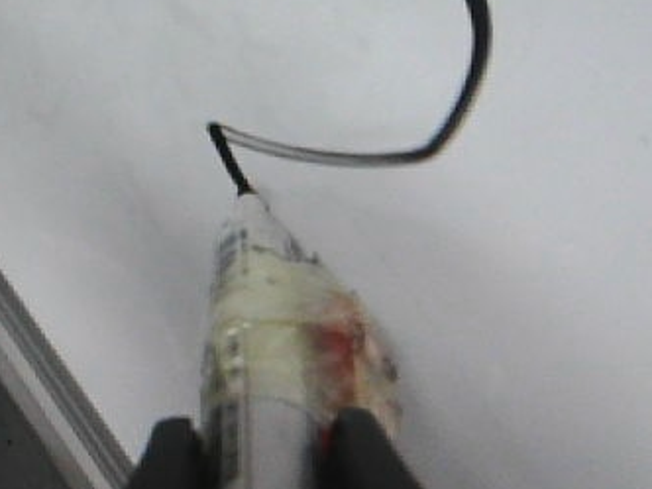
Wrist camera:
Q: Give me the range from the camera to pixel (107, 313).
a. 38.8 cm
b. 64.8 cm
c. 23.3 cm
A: c. 23.3 cm
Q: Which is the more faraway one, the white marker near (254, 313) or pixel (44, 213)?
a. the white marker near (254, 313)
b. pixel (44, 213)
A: b. pixel (44, 213)
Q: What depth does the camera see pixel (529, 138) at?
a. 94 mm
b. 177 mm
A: b. 177 mm
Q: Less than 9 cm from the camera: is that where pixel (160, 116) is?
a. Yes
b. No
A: b. No
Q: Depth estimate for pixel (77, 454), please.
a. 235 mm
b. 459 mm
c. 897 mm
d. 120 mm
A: a. 235 mm
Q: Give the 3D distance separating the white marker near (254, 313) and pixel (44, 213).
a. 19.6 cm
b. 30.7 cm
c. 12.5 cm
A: c. 12.5 cm
